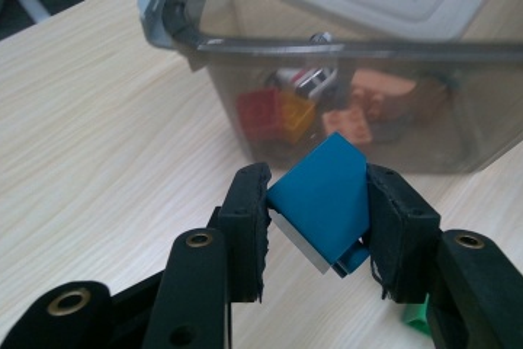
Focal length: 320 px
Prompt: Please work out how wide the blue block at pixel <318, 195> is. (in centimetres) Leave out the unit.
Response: 3.2

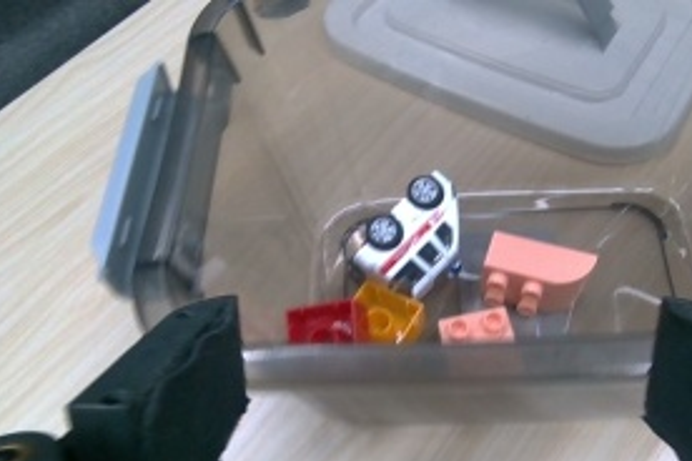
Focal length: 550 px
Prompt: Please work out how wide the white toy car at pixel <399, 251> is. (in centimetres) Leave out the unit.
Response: 3.6

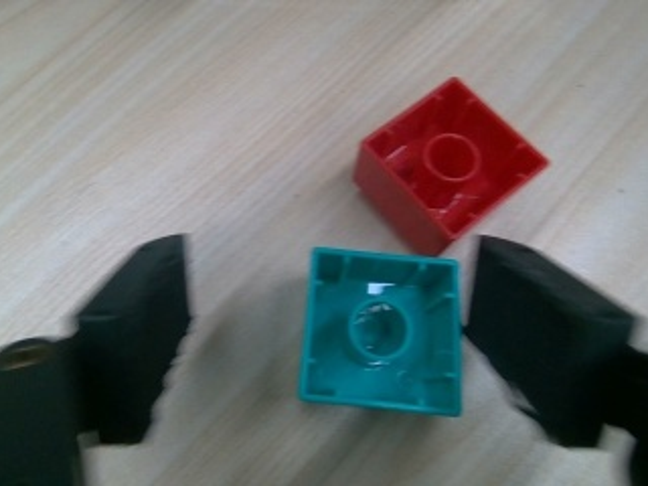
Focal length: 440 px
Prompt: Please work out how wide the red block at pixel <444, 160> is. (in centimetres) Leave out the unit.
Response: 3.6

